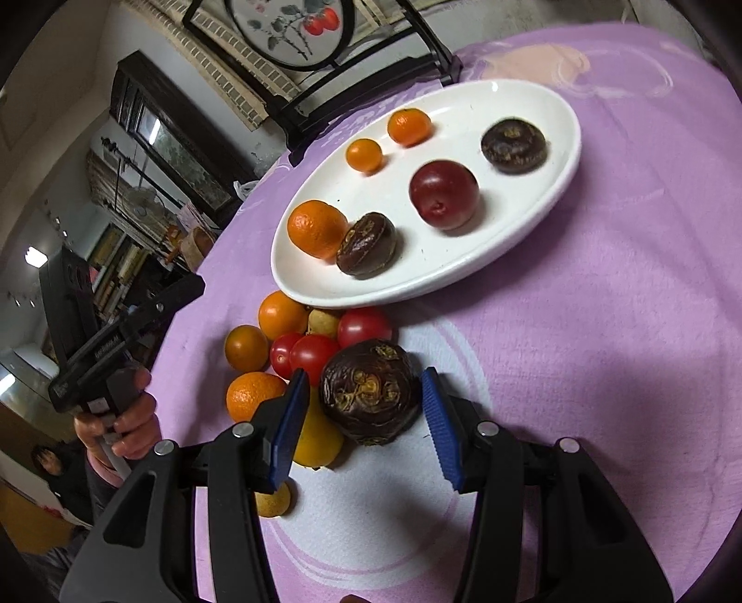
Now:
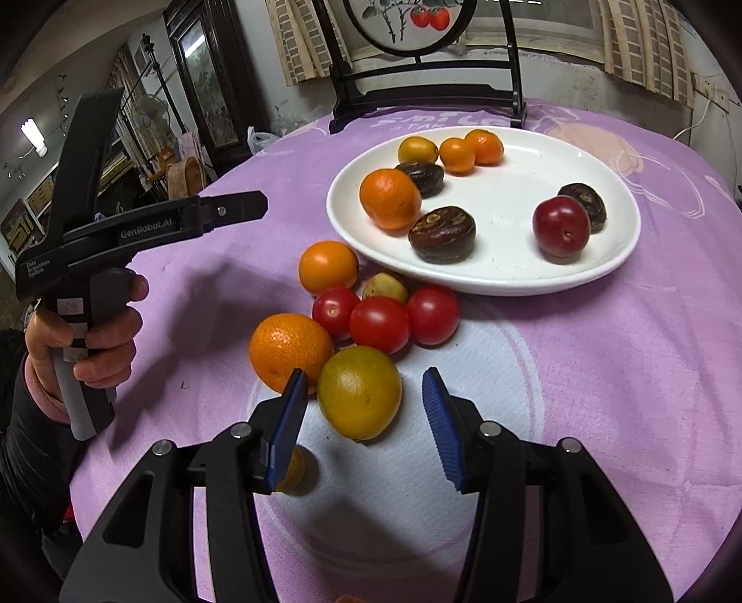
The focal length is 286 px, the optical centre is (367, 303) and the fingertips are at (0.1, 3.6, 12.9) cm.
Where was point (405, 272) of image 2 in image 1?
[321, 308]
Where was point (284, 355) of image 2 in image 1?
[243, 411]
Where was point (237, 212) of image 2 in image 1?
[174, 302]
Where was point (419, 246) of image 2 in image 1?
[344, 269]
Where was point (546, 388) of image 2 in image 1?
[493, 384]
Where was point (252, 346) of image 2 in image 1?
[228, 407]
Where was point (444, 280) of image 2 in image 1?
[361, 301]
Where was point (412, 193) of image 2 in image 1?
[328, 218]
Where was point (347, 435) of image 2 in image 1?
[303, 466]
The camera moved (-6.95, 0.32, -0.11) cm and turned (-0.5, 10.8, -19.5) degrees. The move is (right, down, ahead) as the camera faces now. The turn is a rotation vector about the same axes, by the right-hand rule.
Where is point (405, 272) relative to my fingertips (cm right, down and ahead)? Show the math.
Same point in image 1: (321, 308)
Lens distortion: small
Corrected for the turn = (321, 308) rotated by (0.5, -10.8, 19.5) degrees = (266, 280)
Disparity in x = 266 - 405 = -139 px
Pixels from centre = 266 - 367 = -101 px
Depth = (focal length · move right - pixels from centre · move ahead) / disparity = (286 · (-6.95) - (-101) · (-0.11)) / (-139) = (-1987.7 - 11.11) / (-139) = -1998.81 / (-139) = 14.4 cm
Right of the camera = (x - centre x) · depth / focal length = (405 - 367) · 14.4 / 286 = 1.9 cm
Down from the camera = (y - centre y) · depth / focal length = (272 - 303) · 14.4 / 286 = -1.6 cm
Offset = (right, down, depth) - fingertips = (1.9, -1.6, 14.4) - (0.1, 3.6, 12.9) = (1.8, -5.2, 1.5) cm
Between the fingers? no
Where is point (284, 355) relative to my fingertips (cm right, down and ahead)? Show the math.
Same point in image 1: (243, 411)
Lens distortion: too large to triangulate
Estimated depth ≈ 12.5 cm
Right of the camera ≈ -3.8 cm
Down from the camera ≈ 2.4 cm
Offset = (right, down, depth) - fingertips = (-3.8, 2.4, 12.5) - (0.1, 3.6, 12.9) = (-3.9, -1.2, -0.4) cm
Between the fingers? maybe
